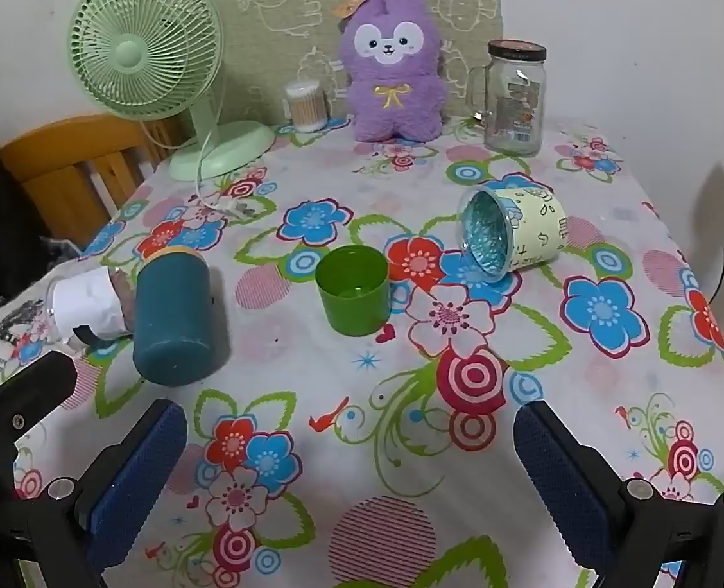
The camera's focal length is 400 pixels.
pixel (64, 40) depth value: 48.4 cm
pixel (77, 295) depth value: 27.2 cm
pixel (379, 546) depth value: 18.5 cm
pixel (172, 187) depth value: 51.5 cm
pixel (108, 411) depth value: 26.2 cm
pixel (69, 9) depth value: 43.8 cm
